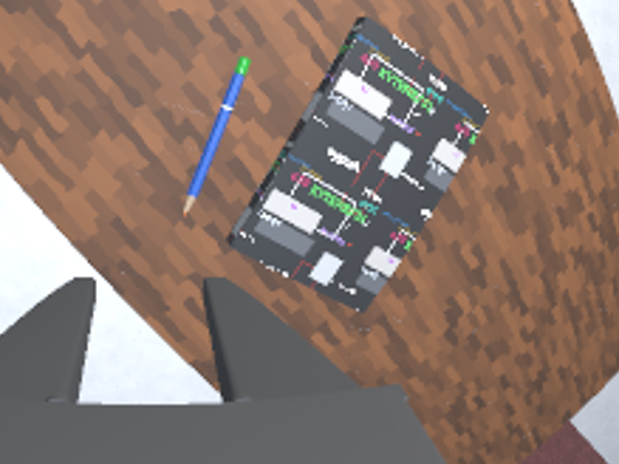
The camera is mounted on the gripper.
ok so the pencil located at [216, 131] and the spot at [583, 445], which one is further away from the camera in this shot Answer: spot at [583, 445]
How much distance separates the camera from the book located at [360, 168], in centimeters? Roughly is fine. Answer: 43
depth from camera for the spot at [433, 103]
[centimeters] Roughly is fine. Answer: 42
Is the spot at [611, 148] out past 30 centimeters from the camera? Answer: yes
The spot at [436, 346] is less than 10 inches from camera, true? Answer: no
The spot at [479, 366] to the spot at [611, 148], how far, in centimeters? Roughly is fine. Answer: 30
